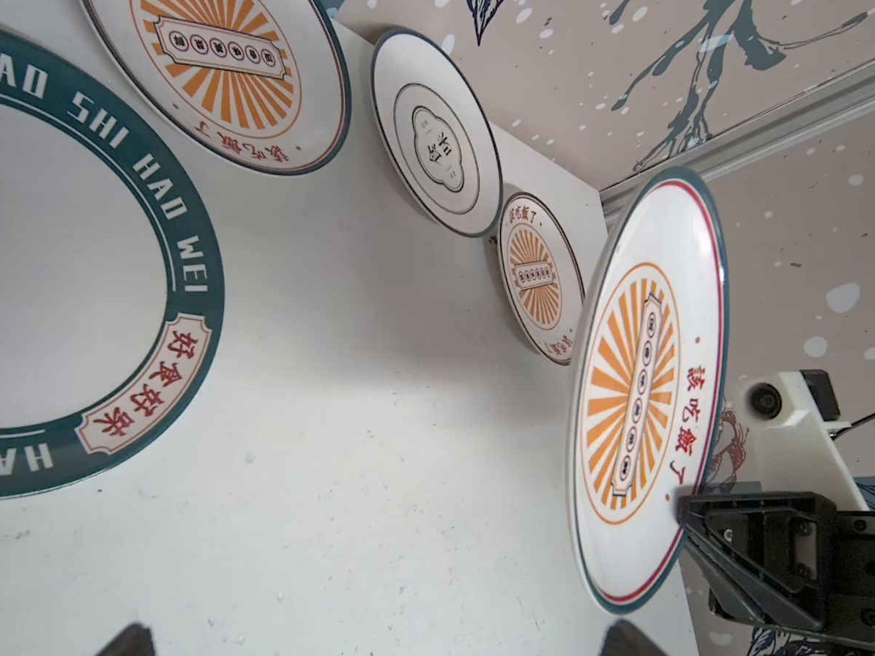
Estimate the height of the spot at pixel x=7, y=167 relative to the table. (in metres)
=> 0.000 m
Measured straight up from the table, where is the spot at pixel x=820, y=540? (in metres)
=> 0.203 m
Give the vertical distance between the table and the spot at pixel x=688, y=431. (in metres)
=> 0.164 m
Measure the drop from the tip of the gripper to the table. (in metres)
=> 0.162 m
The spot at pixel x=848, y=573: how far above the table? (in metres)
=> 0.210 m
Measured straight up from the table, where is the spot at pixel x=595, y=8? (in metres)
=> 0.124 m
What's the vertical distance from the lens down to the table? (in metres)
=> 0.238 m
